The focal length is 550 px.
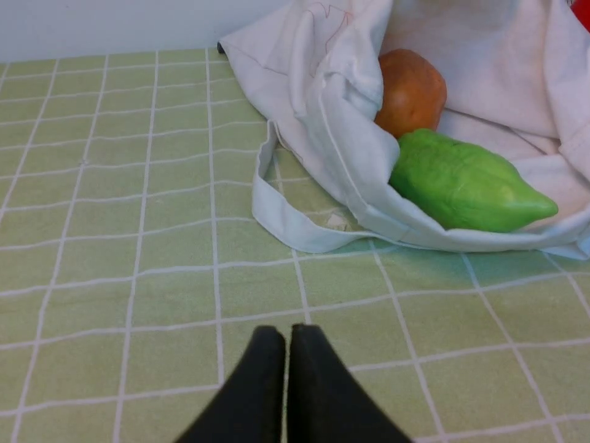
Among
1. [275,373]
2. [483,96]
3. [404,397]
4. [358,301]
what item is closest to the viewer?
[275,373]

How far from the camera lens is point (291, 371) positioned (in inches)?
4.00

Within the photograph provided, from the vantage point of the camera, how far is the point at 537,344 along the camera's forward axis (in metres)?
0.27

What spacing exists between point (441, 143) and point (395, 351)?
0.11 m

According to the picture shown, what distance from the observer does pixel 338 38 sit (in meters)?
0.30

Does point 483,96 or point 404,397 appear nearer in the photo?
point 404,397

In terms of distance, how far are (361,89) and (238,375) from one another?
0.22m

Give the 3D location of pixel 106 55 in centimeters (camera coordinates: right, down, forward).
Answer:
(-17.2, -15.1, 50.2)

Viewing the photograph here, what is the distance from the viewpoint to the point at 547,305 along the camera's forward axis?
0.29 metres

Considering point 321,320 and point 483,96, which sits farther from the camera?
point 483,96

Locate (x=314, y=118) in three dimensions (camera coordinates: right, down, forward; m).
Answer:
(0.011, -0.056, 0.302)

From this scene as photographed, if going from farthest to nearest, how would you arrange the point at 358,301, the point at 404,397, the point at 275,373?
the point at 358,301, the point at 404,397, the point at 275,373

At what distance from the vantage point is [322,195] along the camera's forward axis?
13.92 inches

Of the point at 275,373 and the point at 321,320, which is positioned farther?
the point at 321,320

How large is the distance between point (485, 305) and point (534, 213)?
0.06 metres

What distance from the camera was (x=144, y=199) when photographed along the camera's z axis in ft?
1.16

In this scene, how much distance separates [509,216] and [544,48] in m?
0.15

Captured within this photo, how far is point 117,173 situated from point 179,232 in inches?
3.05

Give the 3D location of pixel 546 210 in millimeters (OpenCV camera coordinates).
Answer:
(114, -5, 257)

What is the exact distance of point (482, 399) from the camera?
0.25 m

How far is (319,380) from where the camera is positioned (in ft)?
0.30

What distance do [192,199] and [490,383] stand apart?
0.665ft

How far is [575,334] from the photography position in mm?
278
